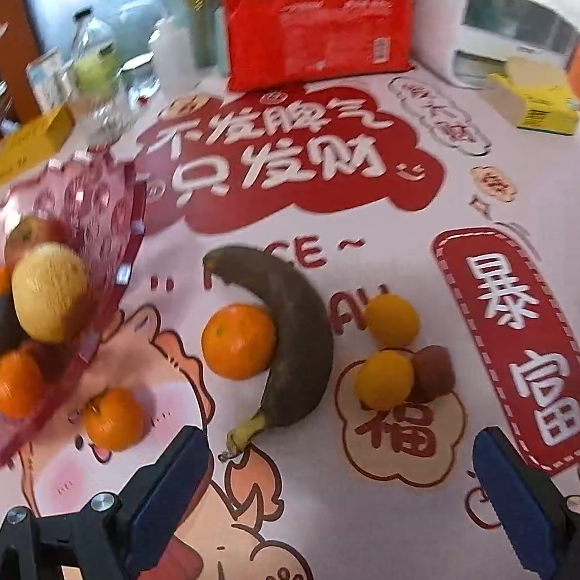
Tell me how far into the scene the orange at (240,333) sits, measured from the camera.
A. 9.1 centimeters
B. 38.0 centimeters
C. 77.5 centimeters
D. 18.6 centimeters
D
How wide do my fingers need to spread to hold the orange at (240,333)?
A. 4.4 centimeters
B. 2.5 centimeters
A
